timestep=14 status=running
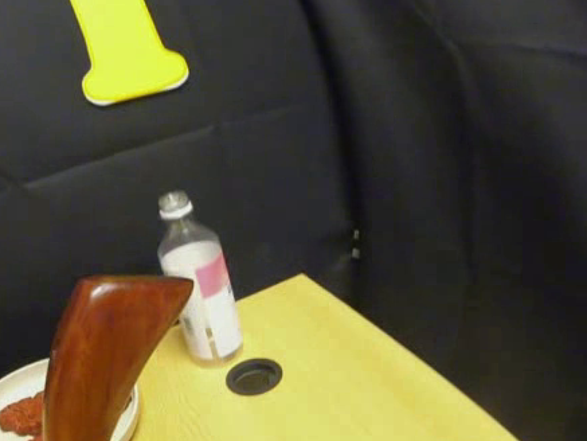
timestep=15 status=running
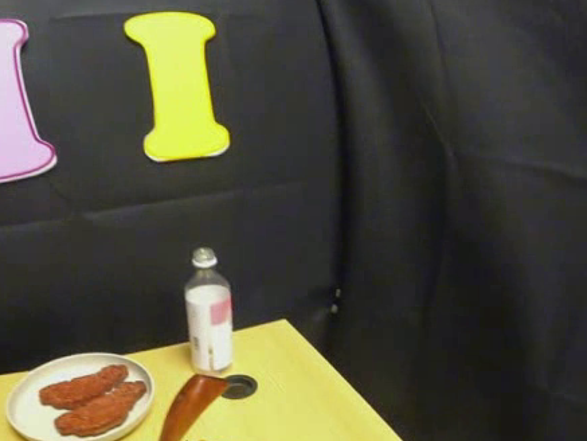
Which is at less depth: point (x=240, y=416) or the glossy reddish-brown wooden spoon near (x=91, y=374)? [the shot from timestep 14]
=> glossy reddish-brown wooden spoon near (x=91, y=374)
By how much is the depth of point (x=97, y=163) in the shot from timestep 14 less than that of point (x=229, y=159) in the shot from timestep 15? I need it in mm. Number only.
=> 250
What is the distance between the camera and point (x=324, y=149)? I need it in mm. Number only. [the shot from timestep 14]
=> 748
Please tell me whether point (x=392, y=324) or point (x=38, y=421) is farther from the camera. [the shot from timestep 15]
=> point (x=392, y=324)
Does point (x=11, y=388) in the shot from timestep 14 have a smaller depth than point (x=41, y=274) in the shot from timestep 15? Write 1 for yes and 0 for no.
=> 1
